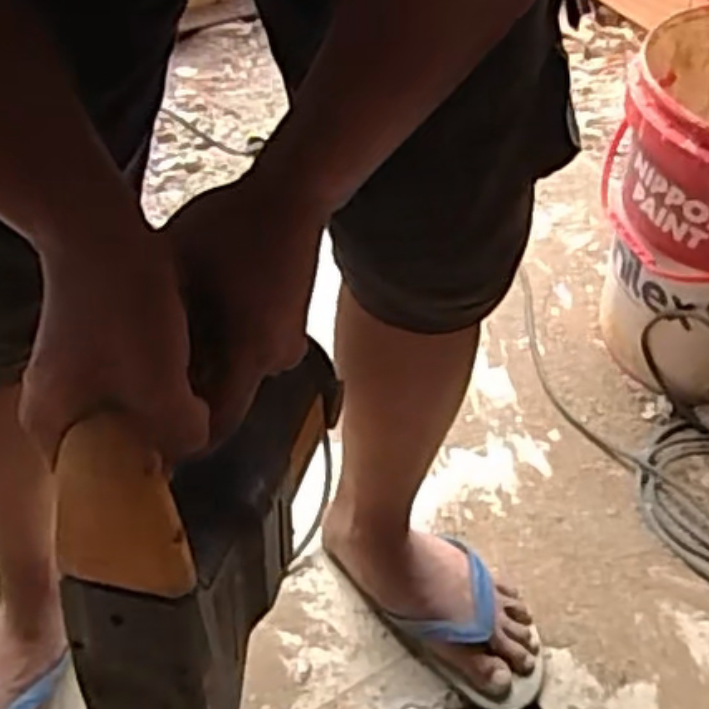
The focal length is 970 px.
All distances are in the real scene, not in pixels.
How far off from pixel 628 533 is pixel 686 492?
0.088 meters

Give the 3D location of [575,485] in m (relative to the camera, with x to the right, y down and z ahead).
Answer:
(0.243, 0.143, 1.062)

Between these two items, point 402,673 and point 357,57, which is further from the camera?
point 402,673

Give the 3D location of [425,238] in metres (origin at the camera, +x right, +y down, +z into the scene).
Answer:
(0.046, -0.075, 0.616)

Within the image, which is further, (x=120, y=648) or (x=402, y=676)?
(x=402, y=676)

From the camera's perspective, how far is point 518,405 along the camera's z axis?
3.761 feet

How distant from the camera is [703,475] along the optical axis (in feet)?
3.541

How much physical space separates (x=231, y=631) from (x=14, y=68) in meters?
0.292

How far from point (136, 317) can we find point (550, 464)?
2.501ft

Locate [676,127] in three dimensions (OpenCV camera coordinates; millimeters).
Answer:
(310, -219, 910)

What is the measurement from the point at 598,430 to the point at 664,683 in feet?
0.995

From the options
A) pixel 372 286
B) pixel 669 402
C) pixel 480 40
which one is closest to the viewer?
pixel 480 40

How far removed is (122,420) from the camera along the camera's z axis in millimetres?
399

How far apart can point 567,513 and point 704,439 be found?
0.653 ft

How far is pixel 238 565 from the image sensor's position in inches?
19.38

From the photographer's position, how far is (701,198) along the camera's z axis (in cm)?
91.4

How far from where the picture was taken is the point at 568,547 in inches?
39.99

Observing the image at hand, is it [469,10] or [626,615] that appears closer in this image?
[469,10]

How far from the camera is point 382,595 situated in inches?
35.49

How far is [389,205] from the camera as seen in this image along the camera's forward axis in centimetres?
60.8

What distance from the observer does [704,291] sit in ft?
3.333

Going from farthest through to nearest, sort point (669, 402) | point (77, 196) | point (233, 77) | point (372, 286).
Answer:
point (233, 77) → point (669, 402) → point (372, 286) → point (77, 196)

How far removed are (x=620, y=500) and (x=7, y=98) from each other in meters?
0.836
